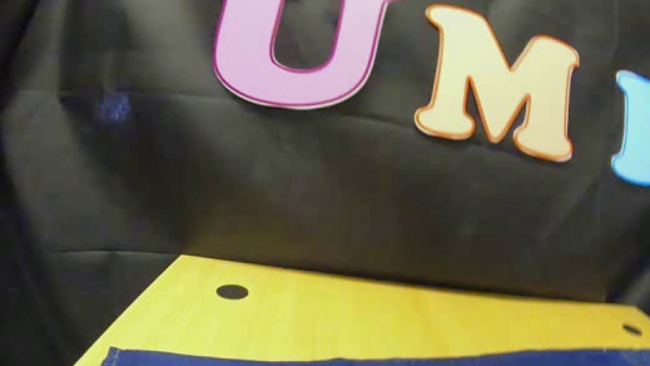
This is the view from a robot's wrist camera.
The range from the camera to the surface at 100,3 is 64.4 cm.
The surface at 532,212 lies at roughly 71.3 cm from the camera.
The estimated distance from the surface at 100,3 to the surface at 160,115 is 32.8 cm.
From the lens, the surface at 160,115 is about 69.2 cm away.
The camera sees the surface at 188,87 at a depth of 68.3 cm.
The surface at 489,59 is at a depth of 67.2 cm.
The direct distance between the surface at 218,149 and the surface at 489,59 works out to 52.2 cm.
The surface at 218,149 lies at roughly 70.2 cm from the camera.
